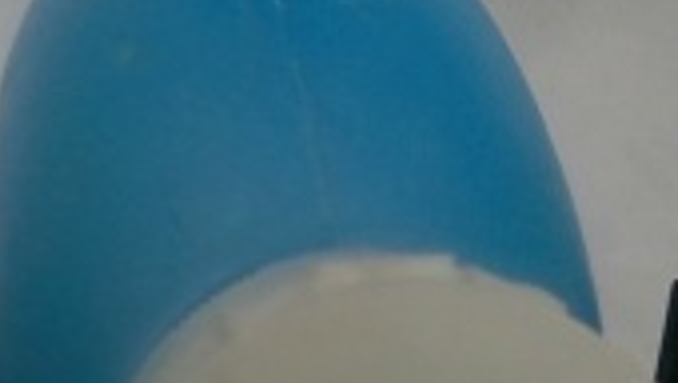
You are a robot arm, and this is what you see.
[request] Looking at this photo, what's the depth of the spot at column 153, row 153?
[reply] Estimated at 6.0 cm.
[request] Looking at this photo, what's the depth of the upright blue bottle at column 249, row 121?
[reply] Estimated at 6.0 cm.
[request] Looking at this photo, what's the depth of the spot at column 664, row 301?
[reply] Estimated at 25.8 cm.
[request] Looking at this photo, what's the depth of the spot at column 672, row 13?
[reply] Estimated at 25.5 cm.
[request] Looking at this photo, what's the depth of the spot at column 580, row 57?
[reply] Estimated at 24.9 cm.
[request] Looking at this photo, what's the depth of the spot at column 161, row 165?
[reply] Estimated at 5.9 cm.
